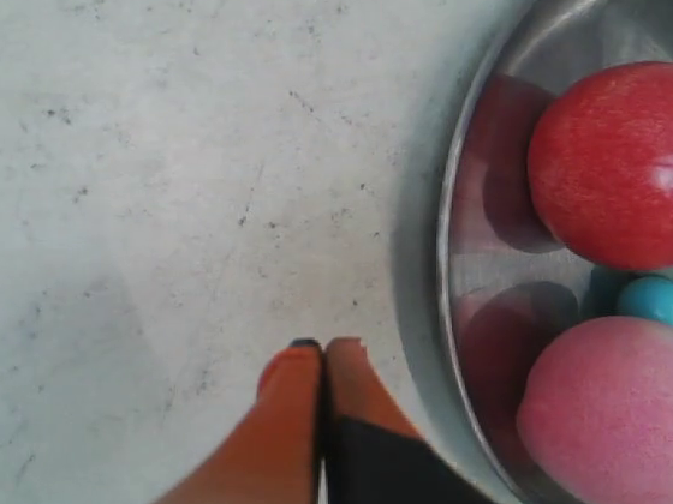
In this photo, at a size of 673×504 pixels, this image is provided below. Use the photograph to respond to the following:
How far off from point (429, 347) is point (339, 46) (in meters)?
0.121

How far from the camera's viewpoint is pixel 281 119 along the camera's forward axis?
0.634 ft

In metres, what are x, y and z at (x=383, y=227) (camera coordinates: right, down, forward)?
(0.018, -0.009, 0.221)

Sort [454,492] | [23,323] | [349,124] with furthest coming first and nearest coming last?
1. [349,124]
2. [23,323]
3. [454,492]

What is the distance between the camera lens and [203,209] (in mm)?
180

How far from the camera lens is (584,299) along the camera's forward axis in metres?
0.293

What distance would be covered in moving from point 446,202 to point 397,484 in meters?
0.153

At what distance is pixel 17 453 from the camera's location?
0.156m

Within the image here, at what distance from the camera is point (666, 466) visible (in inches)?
8.28

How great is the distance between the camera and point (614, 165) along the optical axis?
0.702 ft

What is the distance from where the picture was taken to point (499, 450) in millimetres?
249

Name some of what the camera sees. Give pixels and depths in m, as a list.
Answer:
- apple (624, 161): 0.212 m
- plate (478, 279): 0.248 m

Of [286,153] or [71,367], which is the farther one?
[286,153]

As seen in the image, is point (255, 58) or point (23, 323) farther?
point (255, 58)

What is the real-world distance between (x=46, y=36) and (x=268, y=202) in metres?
0.078

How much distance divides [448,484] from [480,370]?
0.186 meters

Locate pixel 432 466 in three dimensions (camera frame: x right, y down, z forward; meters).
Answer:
(0.012, 0.027, 0.076)

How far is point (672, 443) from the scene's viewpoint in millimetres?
210
